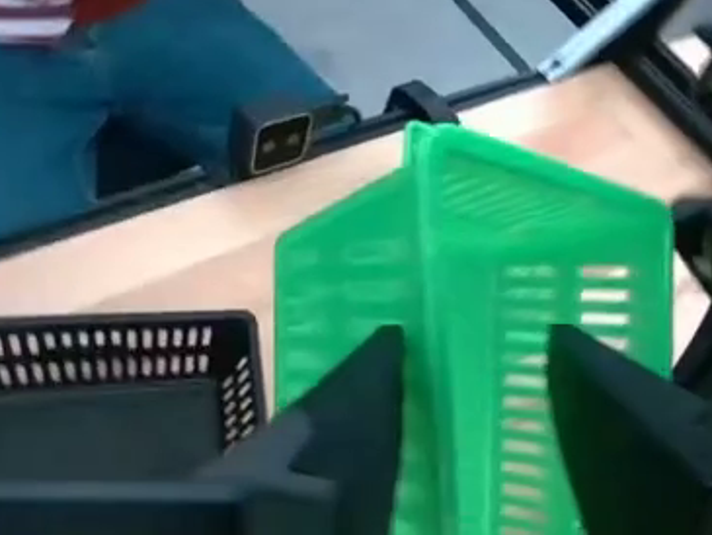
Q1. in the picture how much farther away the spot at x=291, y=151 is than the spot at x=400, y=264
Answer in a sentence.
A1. Seen from the camera, the spot at x=291, y=151 lies further off than the spot at x=400, y=264 by about 317 mm.

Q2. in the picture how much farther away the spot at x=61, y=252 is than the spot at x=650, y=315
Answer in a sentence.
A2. Seen from the camera, the spot at x=61, y=252 lies further off than the spot at x=650, y=315 by about 206 mm.

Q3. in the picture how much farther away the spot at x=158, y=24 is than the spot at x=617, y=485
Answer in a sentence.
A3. Seen from the camera, the spot at x=158, y=24 lies further off than the spot at x=617, y=485 by about 471 mm.

